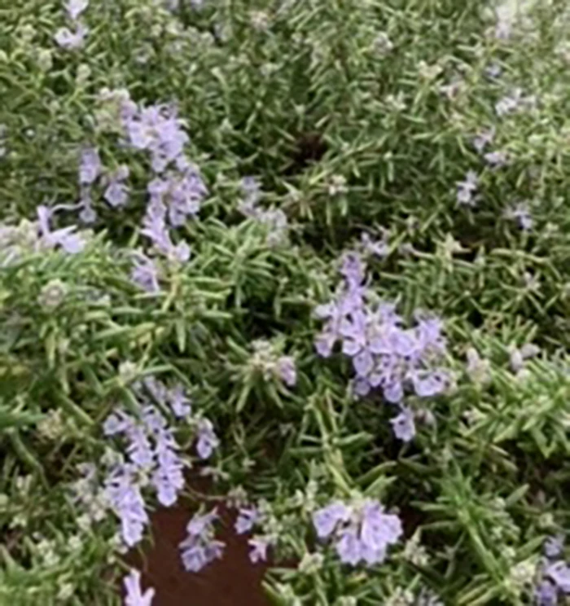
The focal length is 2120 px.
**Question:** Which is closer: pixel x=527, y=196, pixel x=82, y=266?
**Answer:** Out of pixel x=527, y=196 and pixel x=82, y=266, closest to the camera is pixel x=82, y=266.

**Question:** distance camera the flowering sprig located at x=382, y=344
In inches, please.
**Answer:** The flowering sprig located at x=382, y=344 has a depth from the camera of 33.3 inches.

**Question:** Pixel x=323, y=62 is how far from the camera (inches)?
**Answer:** From the viewpoint of this photo, pixel x=323, y=62 is 36.9 inches away.

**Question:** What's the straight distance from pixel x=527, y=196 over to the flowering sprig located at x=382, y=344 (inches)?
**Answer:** A string stretched from pixel x=527, y=196 to the flowering sprig located at x=382, y=344 would measure 5.1 inches.

